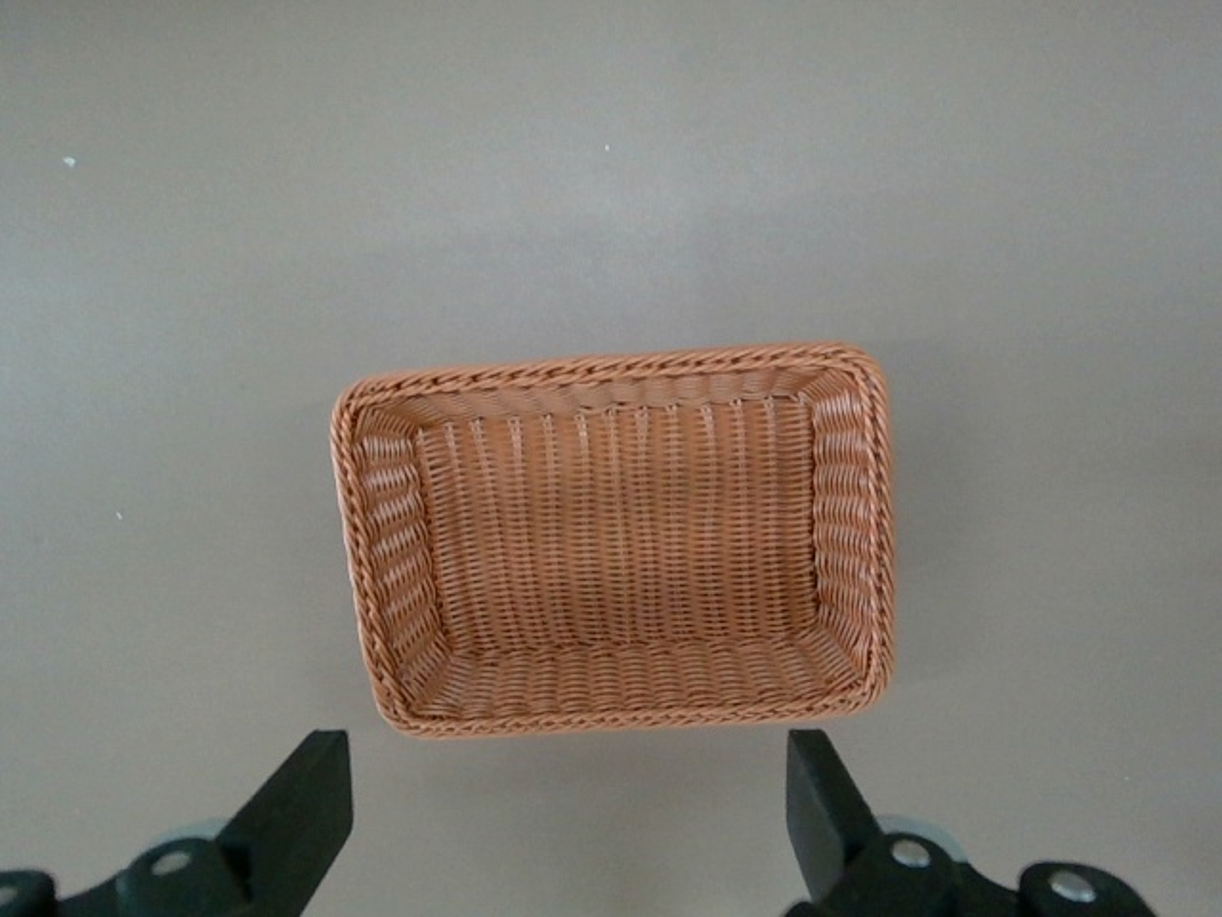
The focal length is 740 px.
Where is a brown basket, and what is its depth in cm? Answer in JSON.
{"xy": [600, 543], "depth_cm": 52.1}
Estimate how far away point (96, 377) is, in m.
0.515
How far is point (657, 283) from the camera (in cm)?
49.4
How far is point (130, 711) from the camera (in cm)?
55.6
